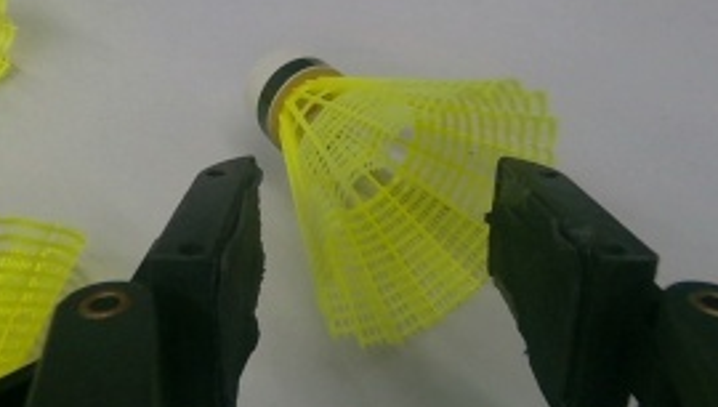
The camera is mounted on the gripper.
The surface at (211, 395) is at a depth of 7.2 cm.
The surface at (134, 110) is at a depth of 17.8 cm.
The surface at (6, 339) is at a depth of 11.2 cm.
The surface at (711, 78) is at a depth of 17.4 cm.
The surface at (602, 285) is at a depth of 7.1 cm.
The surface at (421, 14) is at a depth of 19.1 cm.
